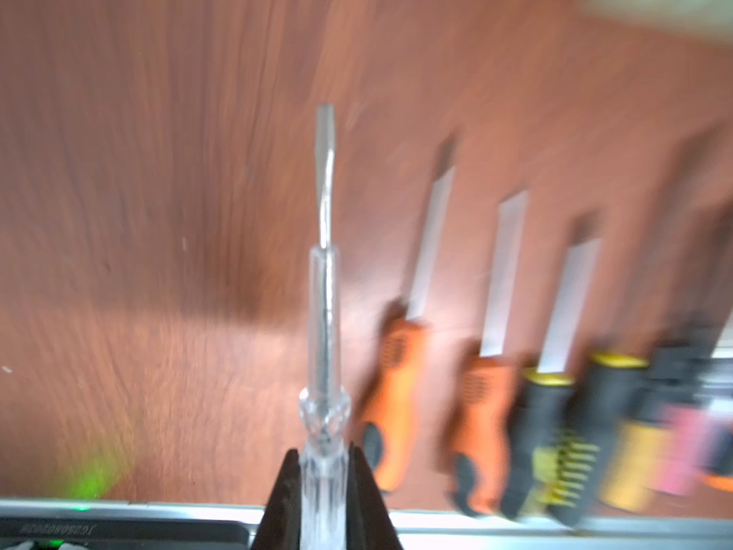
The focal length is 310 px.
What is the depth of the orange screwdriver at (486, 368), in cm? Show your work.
Physical span ≈ 15.9 cm
Edges: (474, 515), (500, 205)
Span in pixels = √((500 − 474)² + (515 − 205)²) = 311 px
Distance from the camera = focal length × physical span / span in pixels = 310 × 15.9 / 311 = 15.8 cm
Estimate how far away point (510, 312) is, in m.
0.152
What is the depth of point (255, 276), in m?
0.133
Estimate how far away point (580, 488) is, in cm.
16.1
